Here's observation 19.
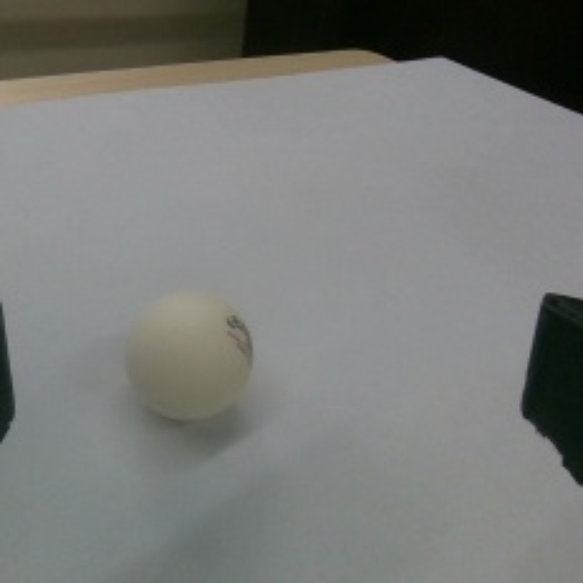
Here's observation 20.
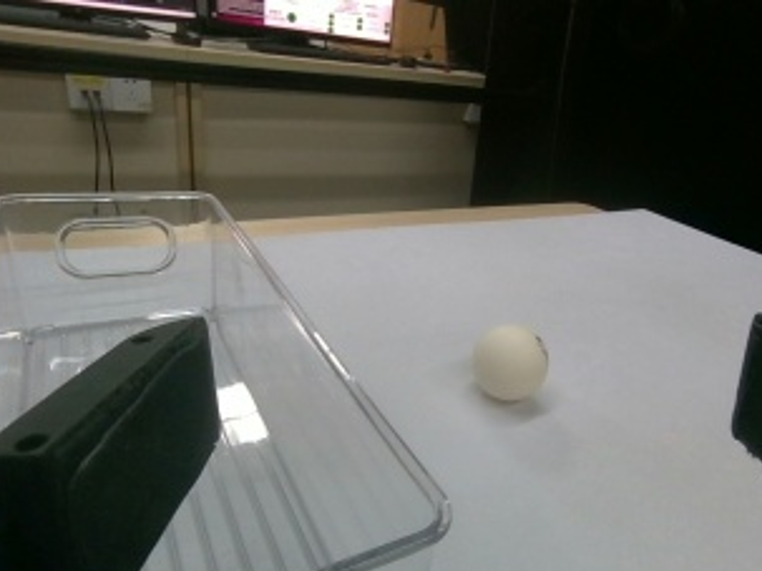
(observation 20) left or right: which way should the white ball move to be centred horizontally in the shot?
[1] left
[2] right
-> [1]
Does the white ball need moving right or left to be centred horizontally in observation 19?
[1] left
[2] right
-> [2]
